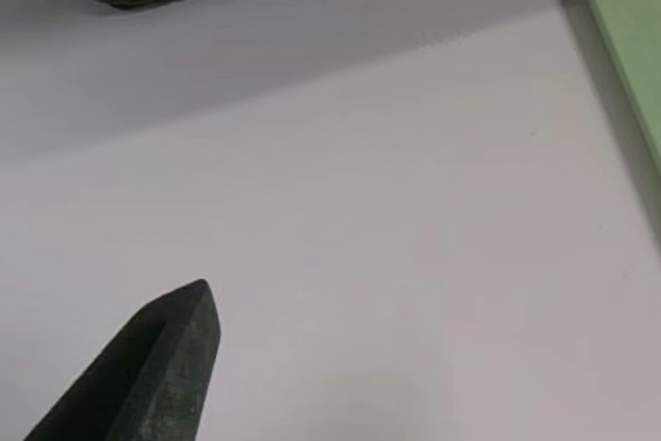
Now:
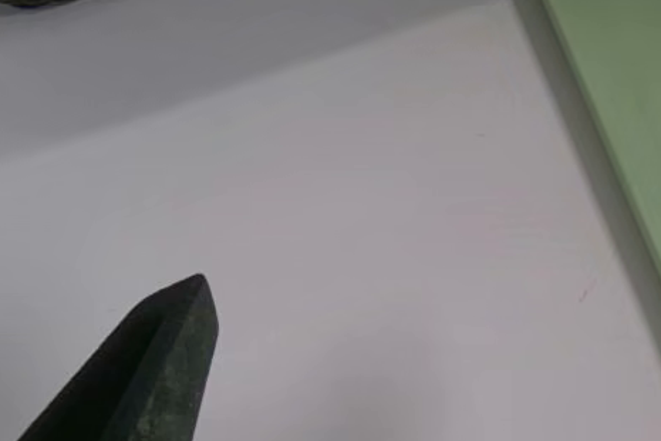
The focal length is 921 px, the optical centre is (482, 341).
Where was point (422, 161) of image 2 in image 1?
[480, 154]
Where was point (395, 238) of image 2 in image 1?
[453, 222]
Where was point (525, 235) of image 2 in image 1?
[573, 223]
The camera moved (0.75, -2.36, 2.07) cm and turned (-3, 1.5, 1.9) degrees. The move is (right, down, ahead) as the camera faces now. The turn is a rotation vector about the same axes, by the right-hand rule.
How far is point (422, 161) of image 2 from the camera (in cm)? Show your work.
Same point in image 1: (480, 154)
Lens distortion: small
With the camera's turn undone = (480, 154) rotated by (3, -1.5, -1.9) degrees = (449, 104)
Parallax in y = 104 − 161 = -57 px
Pixels from centre = 104 − 341 = -237 px
Depth = (focal length × move down − pixels from centre × move ahead) / parallax = (921 × (-2.36) − (-237) × 2.07) / (-57) = (-2173.56 − (-490.59)) / (-57) = -1682.97 / (-57) = 29.5 cm
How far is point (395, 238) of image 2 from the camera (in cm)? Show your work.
Same point in image 1: (453, 222)
Lens distortion: small
With the camera's turn undone = (453, 222) rotated by (3, -1.5, -1.9) degrees = (424, 174)
Parallax in y = 174 − 238 = -64 px
Pixels from centre = 174 − 341 = -167 px
Depth = (focal length × move down − pixels from centre × move ahead) / parallax = (921 × (-2.36) − (-167) × 2.07) / (-64) = (-2173.56 − (-345.69)) / (-64) = -1827.87 / (-64) = 28.6 cm
